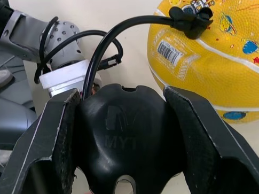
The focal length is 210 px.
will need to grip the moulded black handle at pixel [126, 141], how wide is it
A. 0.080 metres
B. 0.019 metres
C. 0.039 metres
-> C. 0.039 metres
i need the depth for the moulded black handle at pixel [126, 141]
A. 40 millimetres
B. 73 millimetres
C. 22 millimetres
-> B. 73 millimetres
